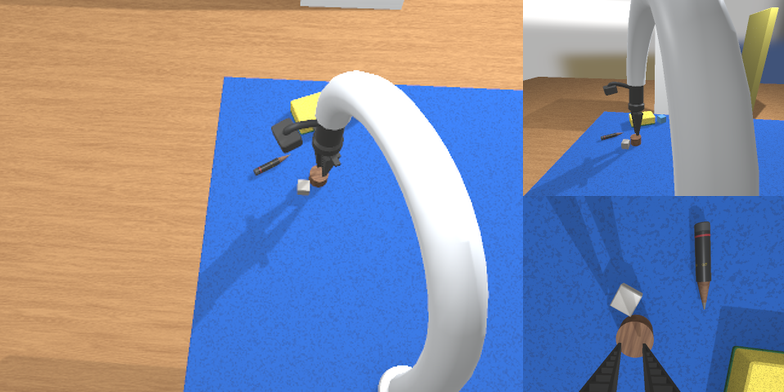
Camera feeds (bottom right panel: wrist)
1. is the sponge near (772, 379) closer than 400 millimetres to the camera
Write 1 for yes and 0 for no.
1
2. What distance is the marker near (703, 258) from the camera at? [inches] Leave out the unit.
7.5
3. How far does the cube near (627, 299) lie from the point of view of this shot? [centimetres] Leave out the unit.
18.2
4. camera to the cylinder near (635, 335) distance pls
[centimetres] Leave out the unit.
18.4
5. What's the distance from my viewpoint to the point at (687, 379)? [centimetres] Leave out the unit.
22.4
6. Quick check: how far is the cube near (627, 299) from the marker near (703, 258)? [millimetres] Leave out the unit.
90
